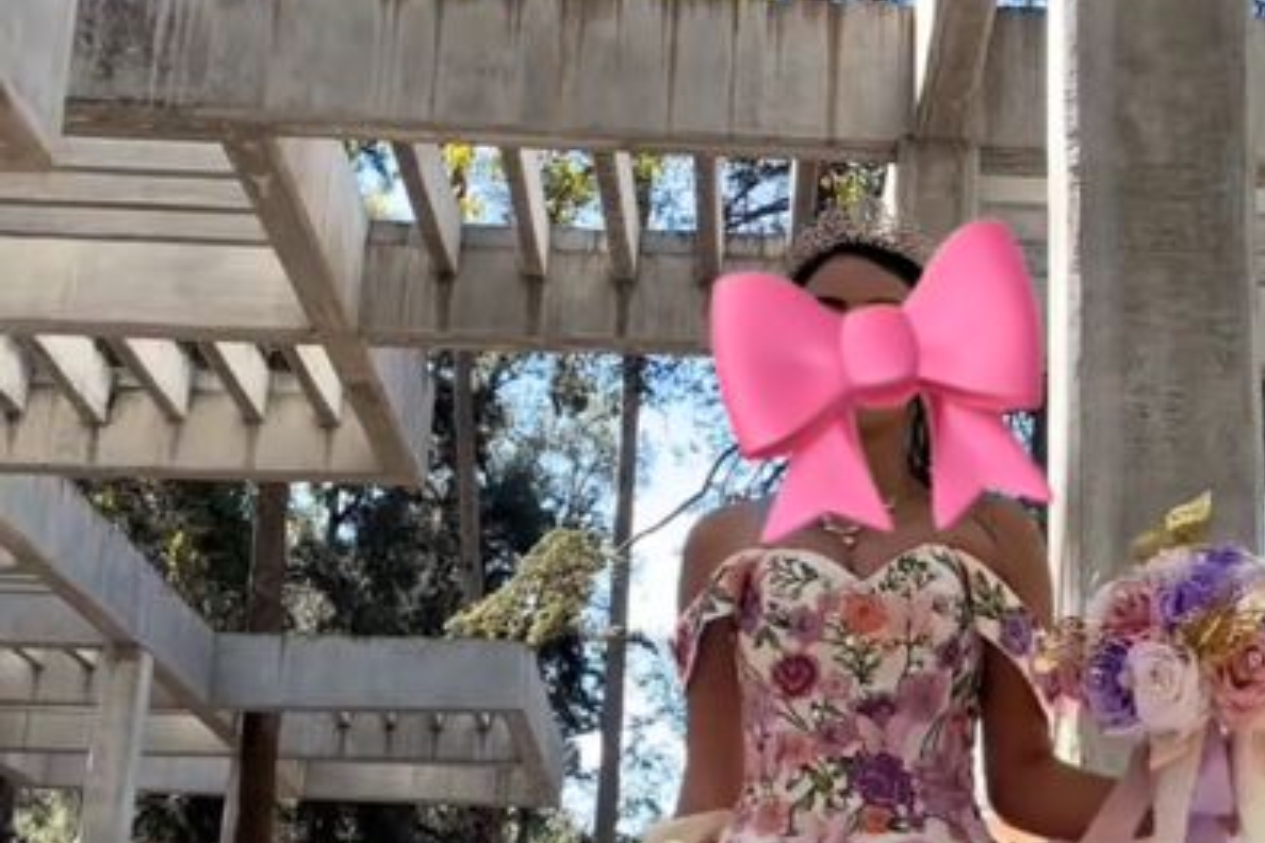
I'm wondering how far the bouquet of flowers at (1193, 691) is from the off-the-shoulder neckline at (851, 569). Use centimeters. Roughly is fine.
About 44 cm, straight-line.

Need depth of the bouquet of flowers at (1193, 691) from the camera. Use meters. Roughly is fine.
About 3.34 m.

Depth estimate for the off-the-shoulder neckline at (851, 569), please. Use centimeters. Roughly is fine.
It's roughly 355 cm from the lens.

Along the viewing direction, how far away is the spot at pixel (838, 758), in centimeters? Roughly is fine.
Around 340 cm.

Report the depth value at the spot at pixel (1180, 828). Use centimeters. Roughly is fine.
Estimated at 335 cm.

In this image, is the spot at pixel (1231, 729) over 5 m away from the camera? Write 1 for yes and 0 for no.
0

